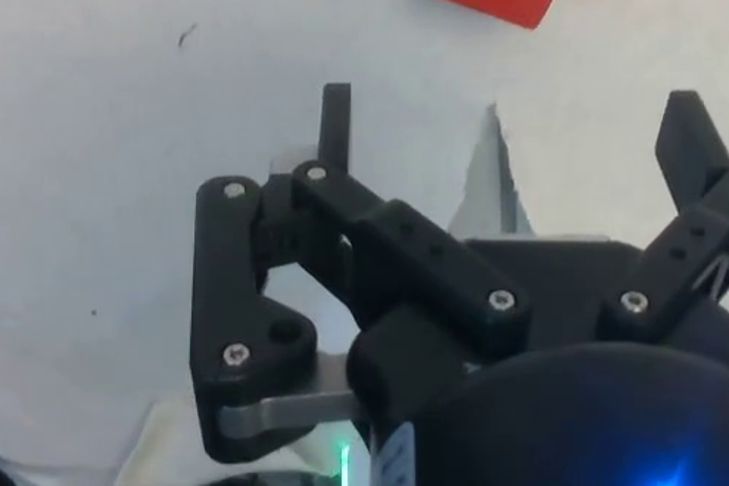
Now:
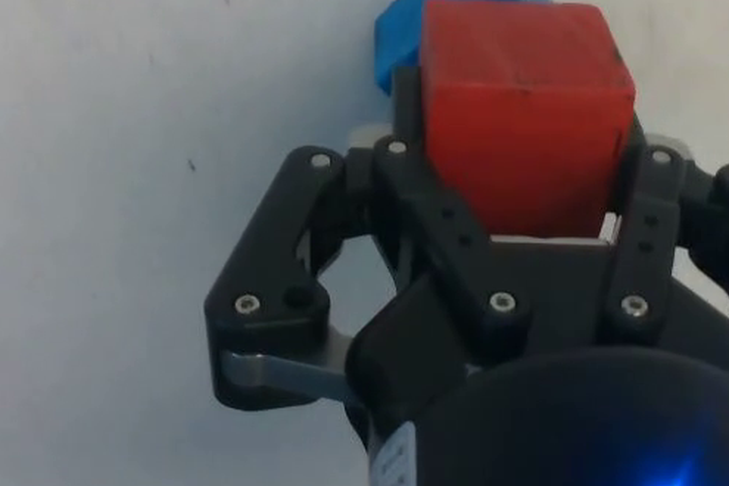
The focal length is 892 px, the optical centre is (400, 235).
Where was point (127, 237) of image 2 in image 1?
out of view
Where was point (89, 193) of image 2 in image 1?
out of view
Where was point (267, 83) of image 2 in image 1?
out of view
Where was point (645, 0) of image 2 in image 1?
out of view
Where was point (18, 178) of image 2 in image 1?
out of view
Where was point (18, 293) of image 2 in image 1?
out of view
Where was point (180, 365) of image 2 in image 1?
out of view
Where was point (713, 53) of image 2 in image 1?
out of view
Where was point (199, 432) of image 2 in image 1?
out of view
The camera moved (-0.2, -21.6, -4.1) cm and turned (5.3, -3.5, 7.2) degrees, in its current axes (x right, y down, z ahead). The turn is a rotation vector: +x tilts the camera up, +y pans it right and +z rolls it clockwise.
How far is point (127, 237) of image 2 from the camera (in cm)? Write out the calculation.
Same point in image 1: out of view, so can't triangulate
Depth by eye ≈ 36.2 cm
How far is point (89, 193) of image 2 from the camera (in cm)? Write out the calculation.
Same point in image 1: out of view, so can't triangulate
Depth by eye ≈ 35.0 cm
